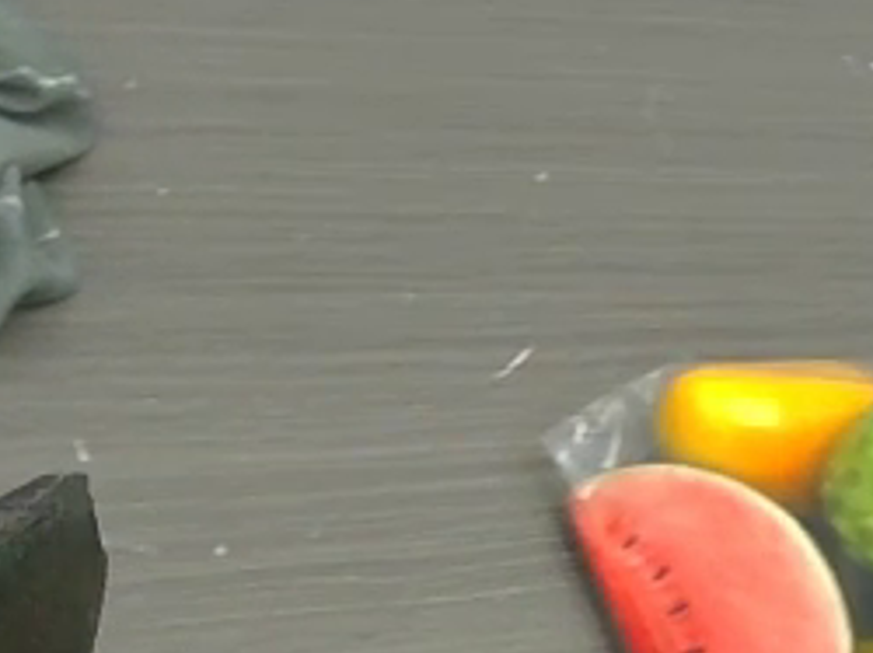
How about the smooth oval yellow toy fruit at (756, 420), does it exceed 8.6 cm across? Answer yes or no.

No.

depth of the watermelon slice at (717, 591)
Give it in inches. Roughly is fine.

20 in.

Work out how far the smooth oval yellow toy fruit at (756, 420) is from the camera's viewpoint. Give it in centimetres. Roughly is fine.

53 cm.

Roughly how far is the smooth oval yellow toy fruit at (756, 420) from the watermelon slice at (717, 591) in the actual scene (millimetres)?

72 mm.

